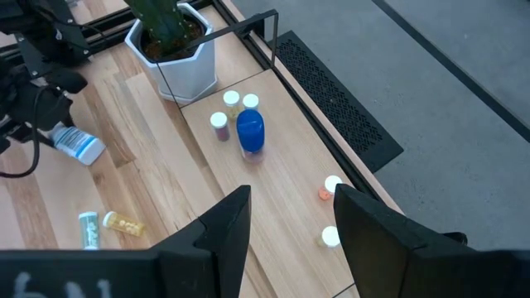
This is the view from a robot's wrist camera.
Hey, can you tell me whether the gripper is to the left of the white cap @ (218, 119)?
no
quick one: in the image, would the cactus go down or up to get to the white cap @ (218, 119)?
down
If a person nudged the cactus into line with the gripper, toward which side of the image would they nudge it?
right
